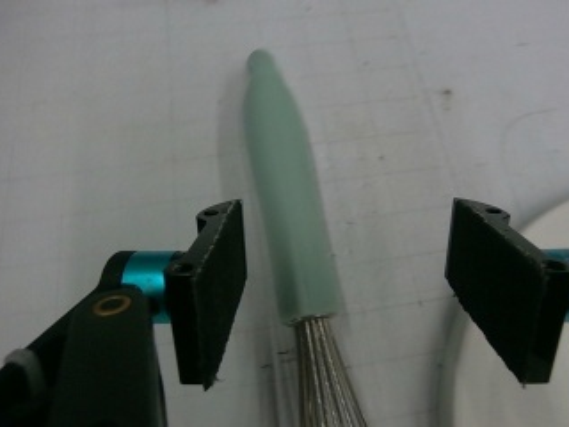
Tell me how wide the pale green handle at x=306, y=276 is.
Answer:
Something like 1.0 in.
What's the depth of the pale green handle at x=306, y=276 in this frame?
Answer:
Roughly 6.0 in from the viewpoint.
